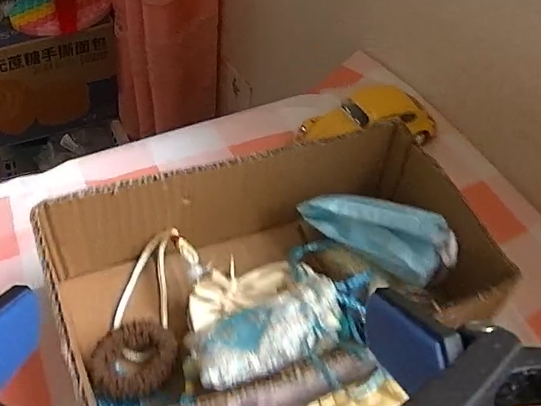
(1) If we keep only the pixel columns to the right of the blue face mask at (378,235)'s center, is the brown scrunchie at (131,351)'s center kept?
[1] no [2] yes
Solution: [1] no
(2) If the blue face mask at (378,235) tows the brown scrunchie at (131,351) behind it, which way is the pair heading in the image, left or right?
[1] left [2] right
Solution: [2] right
